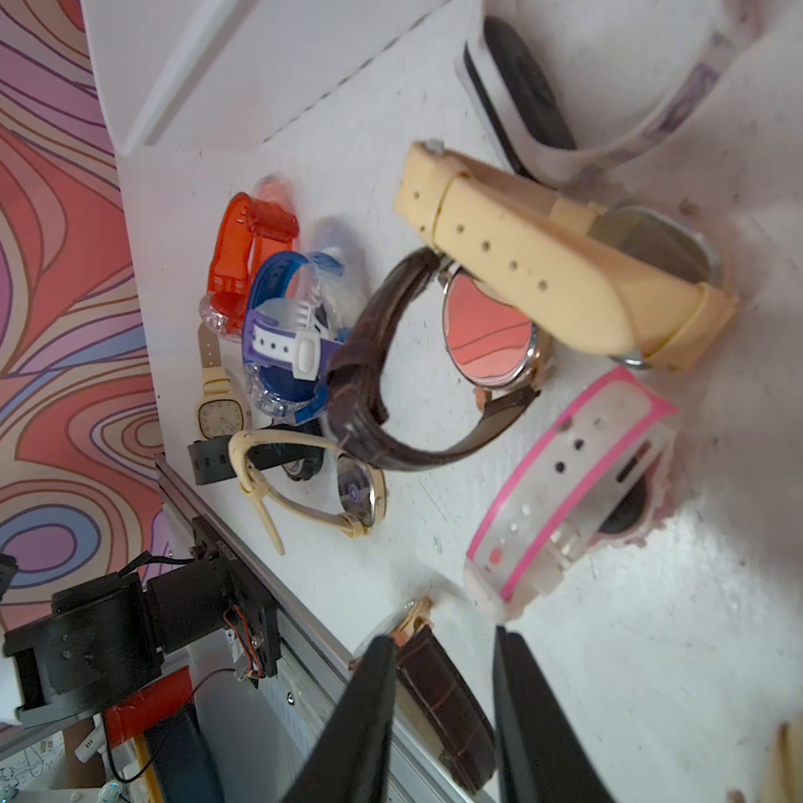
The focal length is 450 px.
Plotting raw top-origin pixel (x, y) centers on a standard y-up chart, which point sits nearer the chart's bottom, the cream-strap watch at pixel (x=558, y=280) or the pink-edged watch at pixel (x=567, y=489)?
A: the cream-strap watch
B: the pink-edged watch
A

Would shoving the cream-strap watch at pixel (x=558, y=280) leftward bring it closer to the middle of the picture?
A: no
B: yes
B

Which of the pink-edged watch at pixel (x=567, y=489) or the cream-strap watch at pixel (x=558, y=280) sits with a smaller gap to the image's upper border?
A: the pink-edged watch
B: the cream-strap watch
B

